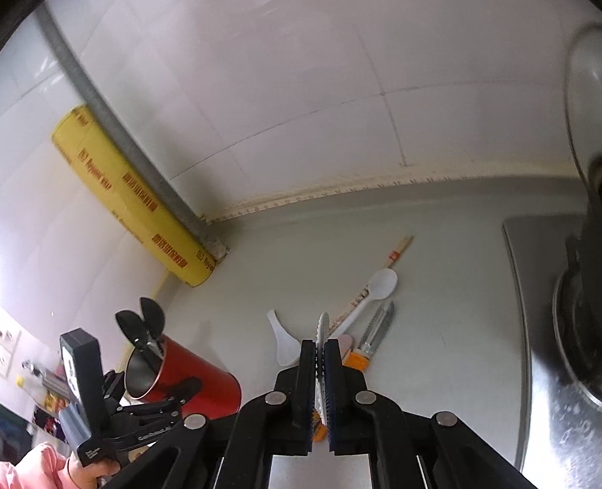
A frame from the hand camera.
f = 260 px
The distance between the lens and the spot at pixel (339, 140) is 0.40 m.
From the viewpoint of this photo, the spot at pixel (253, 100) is 0.38 m away.
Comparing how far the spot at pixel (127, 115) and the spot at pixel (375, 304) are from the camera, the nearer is the spot at pixel (375, 304).
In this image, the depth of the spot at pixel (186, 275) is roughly 0.52 m.
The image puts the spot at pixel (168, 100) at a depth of 0.41 m.
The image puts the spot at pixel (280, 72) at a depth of 0.33 m.
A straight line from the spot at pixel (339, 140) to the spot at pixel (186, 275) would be 0.40 m long.
